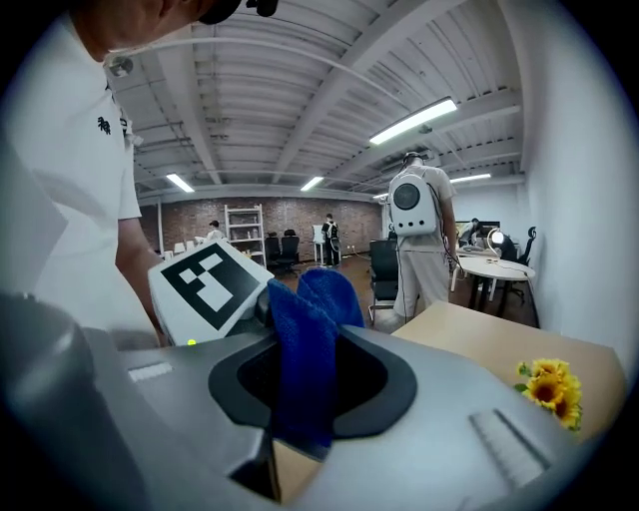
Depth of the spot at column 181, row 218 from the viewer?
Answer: 3.38m.
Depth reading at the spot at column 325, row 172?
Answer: 4.20m.
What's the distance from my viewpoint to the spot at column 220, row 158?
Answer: 2.64m.
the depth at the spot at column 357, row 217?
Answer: 5.87m.
